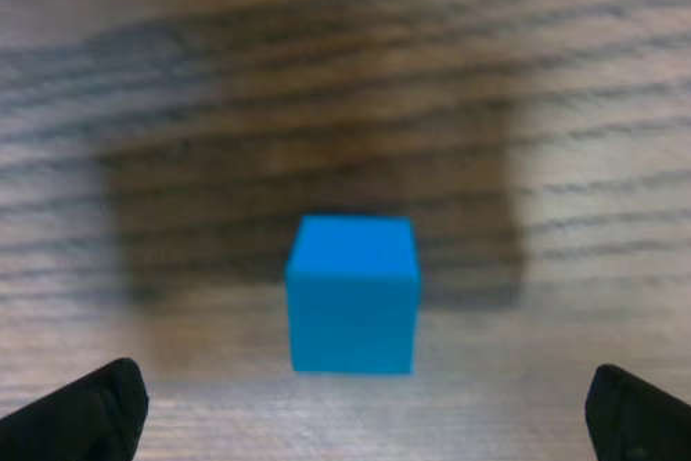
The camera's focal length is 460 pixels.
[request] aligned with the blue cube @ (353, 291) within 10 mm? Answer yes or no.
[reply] no
